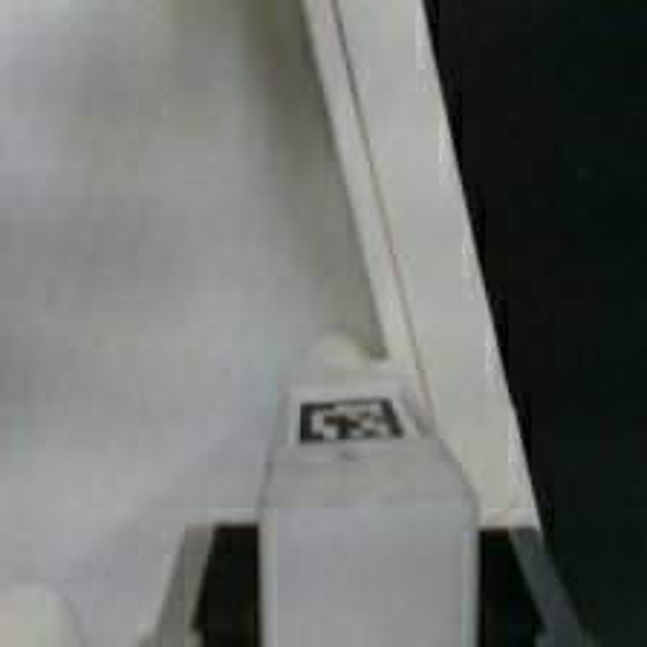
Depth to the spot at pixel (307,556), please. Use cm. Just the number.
6.5
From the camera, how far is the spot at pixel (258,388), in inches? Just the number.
5.9
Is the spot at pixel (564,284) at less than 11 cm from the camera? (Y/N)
N
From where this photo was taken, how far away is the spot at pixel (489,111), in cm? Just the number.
14.9
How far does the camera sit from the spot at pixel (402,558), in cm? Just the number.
6.6
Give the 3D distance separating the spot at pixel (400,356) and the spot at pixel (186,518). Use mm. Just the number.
80
